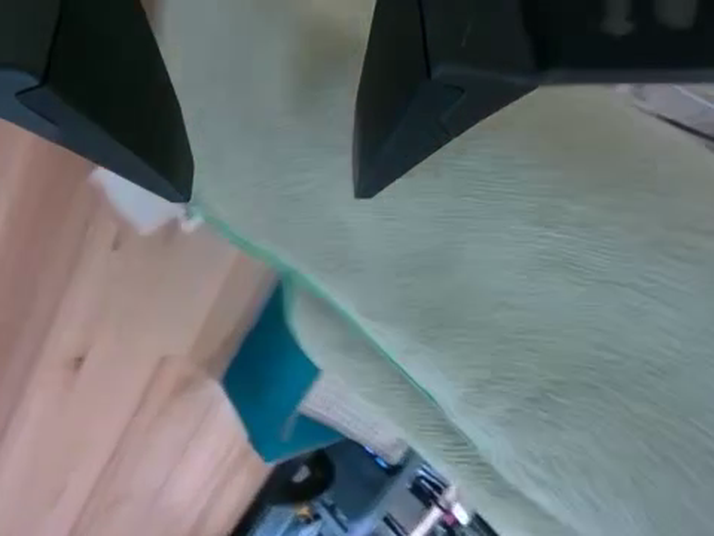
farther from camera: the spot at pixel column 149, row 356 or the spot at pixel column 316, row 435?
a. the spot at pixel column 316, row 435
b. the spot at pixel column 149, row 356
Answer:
a. the spot at pixel column 316, row 435
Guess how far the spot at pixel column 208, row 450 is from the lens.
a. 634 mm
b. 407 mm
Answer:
b. 407 mm
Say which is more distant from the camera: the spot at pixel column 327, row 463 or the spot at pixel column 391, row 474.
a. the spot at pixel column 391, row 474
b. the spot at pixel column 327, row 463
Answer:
a. the spot at pixel column 391, row 474
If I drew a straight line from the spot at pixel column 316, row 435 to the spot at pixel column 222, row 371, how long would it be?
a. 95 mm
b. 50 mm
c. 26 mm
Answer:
a. 95 mm
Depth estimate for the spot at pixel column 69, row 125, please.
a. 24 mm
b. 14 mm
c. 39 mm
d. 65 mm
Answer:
d. 65 mm
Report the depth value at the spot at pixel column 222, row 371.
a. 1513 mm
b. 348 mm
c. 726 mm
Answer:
b. 348 mm
